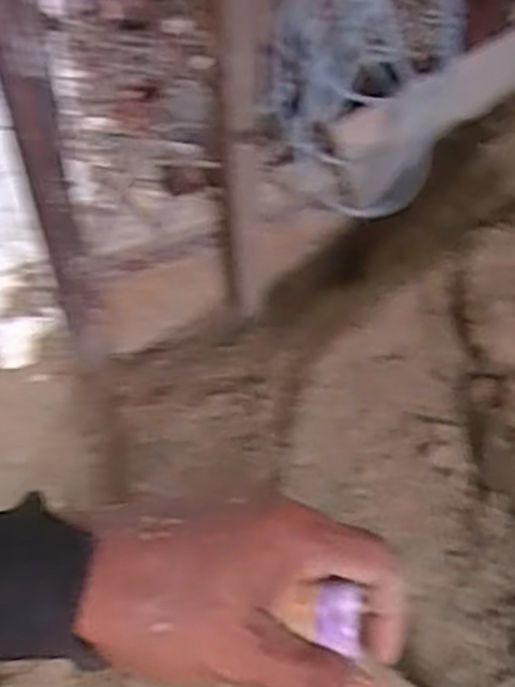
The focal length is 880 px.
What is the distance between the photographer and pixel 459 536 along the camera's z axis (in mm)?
1221

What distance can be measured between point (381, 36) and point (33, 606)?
1165 mm

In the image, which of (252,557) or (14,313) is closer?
(252,557)

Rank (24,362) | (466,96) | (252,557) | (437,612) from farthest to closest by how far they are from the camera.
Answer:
(24,362)
(466,96)
(437,612)
(252,557)

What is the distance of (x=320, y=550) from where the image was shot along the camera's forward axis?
36.6 centimetres

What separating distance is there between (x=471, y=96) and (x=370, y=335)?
46.3cm

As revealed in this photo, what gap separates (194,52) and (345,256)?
0.944 meters

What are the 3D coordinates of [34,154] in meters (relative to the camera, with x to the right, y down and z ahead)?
(-0.299, -0.257, 1.200)

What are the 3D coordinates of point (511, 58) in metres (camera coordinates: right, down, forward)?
(0.420, -0.472, 1.385)

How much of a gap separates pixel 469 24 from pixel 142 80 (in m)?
1.048

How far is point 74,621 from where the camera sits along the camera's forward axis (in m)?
0.343

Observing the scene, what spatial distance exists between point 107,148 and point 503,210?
1.191 m

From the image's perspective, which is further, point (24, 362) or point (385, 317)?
point (24, 362)

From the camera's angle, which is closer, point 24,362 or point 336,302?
point 336,302

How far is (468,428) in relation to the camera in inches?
49.23

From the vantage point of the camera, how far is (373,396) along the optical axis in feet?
4.229

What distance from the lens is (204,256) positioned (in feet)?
4.724

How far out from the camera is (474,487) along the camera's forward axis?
1236 mm

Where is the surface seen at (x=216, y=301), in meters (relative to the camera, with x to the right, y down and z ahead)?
(-0.068, -0.075, 1.524)

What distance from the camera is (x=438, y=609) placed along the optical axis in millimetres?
1191

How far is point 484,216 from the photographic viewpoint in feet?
4.097

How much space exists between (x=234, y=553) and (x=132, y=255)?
3.607 ft

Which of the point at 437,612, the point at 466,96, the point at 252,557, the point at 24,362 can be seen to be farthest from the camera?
the point at 24,362
